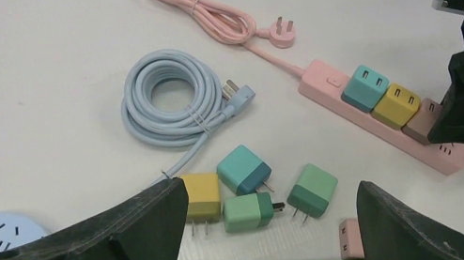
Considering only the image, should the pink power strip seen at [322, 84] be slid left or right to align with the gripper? left
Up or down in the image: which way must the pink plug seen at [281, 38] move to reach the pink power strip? down
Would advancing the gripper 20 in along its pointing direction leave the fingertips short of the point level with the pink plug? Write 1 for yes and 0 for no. 0
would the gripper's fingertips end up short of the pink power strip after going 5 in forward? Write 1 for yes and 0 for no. 1
